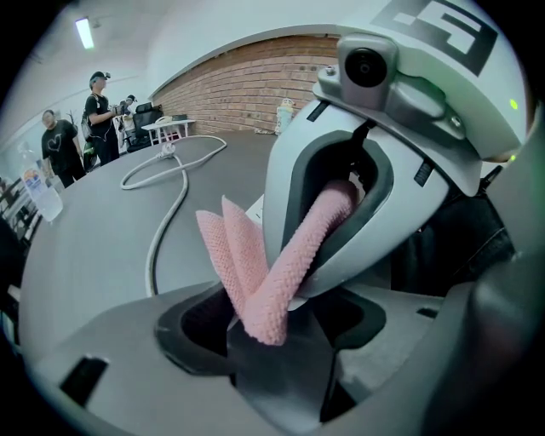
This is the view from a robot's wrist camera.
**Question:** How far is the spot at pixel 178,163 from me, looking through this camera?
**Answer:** 265 millimeters from the camera.

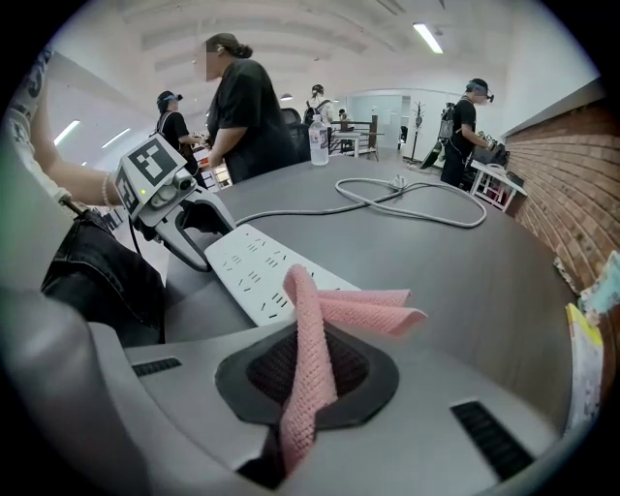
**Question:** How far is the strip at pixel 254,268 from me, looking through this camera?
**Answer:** 162 millimeters from the camera.

